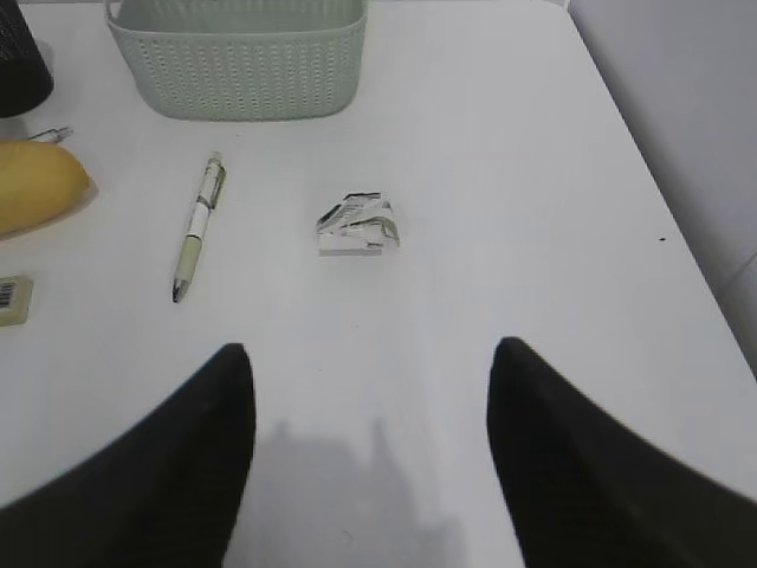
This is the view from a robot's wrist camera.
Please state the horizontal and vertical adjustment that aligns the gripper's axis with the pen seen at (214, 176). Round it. left 12 centimeters, then down 5 centimeters
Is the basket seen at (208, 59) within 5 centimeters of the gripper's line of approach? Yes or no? no
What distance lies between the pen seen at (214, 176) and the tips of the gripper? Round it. 37 centimeters
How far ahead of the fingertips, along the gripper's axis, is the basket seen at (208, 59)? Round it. 38 centimeters
